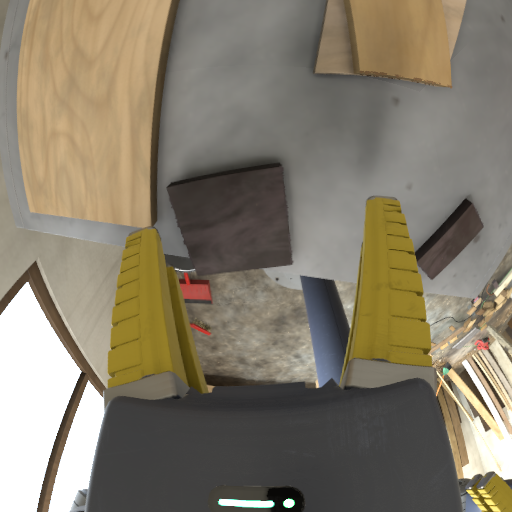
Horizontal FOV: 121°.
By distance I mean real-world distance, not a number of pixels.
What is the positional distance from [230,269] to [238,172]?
100 mm

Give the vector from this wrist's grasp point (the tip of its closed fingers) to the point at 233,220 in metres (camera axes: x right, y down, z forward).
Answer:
(-0.024, -0.021, 0.067)

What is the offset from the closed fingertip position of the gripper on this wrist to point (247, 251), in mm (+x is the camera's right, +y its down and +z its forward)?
(-12, 6, 86)

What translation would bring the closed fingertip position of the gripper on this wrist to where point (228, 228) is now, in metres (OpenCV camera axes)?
(-0.029, -0.015, 0.072)

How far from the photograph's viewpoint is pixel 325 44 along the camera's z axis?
0.129 metres

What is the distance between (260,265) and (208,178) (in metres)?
0.099

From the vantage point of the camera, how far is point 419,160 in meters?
0.185

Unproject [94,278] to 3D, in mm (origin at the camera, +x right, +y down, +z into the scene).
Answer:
(-599, 83, 762)

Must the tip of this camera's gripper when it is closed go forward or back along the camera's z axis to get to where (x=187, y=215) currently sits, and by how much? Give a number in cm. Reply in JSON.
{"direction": "forward", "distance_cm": 6.5}

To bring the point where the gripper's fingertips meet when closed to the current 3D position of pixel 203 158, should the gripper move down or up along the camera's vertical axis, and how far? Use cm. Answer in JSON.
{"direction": "up", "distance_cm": 7.4}

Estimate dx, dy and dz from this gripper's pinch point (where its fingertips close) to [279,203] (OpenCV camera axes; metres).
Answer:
(0.016, -0.035, 0.057)

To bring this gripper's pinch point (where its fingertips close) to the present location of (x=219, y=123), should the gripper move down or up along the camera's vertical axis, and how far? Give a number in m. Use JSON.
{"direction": "up", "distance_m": 0.098}

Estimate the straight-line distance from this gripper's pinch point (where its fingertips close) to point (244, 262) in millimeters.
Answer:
96

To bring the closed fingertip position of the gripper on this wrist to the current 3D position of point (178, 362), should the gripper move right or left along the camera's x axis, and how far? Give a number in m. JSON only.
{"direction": "left", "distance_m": 0.030}

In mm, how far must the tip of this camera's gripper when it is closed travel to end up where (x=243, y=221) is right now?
72

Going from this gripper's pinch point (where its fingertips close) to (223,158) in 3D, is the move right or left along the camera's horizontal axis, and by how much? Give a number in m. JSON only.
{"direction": "left", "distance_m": 0.032}

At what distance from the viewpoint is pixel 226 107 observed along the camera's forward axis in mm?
170

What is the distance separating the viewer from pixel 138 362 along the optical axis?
0.064m

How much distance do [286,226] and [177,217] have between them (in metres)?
0.100

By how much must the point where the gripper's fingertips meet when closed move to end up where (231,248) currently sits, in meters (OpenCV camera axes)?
(-0.028, 0.003, 0.084)
